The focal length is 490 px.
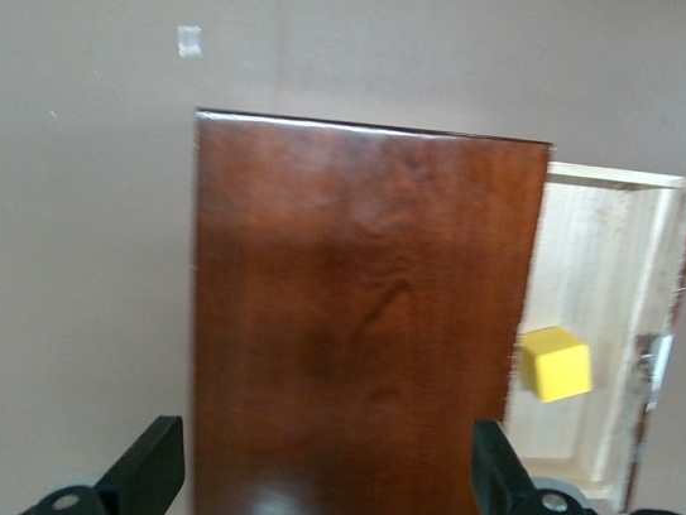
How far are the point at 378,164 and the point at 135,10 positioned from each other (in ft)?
1.14

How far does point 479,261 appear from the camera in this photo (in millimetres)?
368

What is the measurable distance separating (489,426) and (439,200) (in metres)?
0.24

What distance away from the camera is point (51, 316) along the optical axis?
0.58 metres

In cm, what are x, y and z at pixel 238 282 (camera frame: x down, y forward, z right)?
(1.8, 36.3, -7.7)

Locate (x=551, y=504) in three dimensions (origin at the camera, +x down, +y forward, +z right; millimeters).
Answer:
(52, 102, 44)

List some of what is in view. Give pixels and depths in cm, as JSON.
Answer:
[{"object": "open drawer", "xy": [608, 319], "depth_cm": 47.9}, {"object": "block", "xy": [556, 364], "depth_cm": 43.9}]

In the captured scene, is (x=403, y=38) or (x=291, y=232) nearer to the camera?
(x=291, y=232)

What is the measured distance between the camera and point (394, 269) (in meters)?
0.37

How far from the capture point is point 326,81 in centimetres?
53.3

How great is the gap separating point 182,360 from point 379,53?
42.4cm

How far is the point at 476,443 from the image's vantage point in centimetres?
14.4

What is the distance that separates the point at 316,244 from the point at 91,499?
258 millimetres

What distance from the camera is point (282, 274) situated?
363mm

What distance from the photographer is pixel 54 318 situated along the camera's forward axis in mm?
578

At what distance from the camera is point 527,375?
467 mm

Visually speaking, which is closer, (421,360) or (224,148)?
(224,148)
